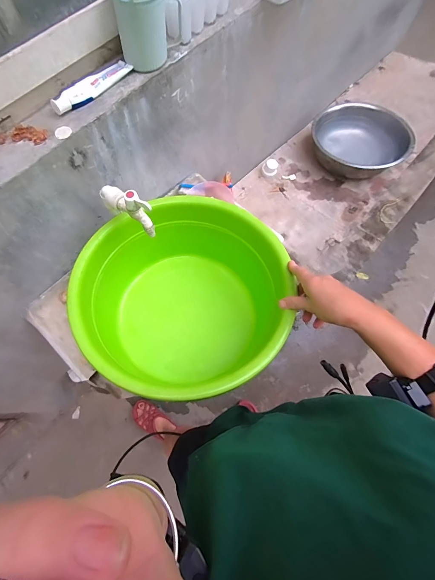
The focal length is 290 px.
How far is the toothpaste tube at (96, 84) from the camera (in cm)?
52.0
